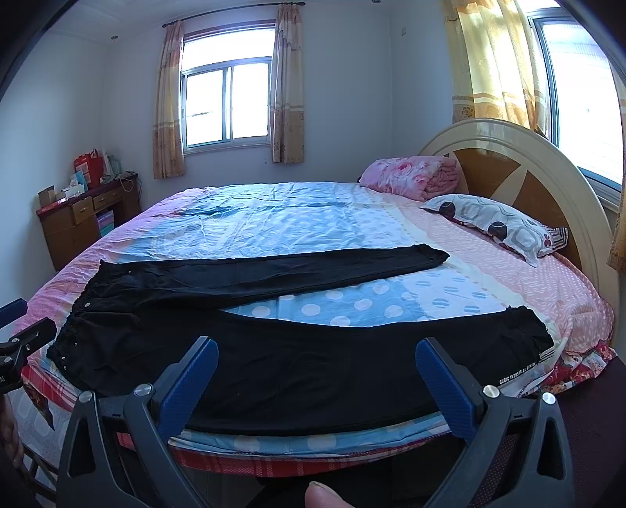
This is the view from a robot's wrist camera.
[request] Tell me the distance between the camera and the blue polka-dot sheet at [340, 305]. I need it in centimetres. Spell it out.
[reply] Forty-one centimetres
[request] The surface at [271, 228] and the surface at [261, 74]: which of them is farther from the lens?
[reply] The surface at [261, 74]
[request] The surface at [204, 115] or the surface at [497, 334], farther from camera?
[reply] The surface at [204, 115]
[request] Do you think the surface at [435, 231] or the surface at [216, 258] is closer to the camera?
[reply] The surface at [216, 258]
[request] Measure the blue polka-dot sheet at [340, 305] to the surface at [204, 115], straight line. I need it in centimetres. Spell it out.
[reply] Two hundred sixty-two centimetres
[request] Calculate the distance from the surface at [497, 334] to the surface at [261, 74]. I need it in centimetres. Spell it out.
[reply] Two hundred seventy-seven centimetres
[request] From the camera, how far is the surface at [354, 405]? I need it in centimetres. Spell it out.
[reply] Twenty-four centimetres
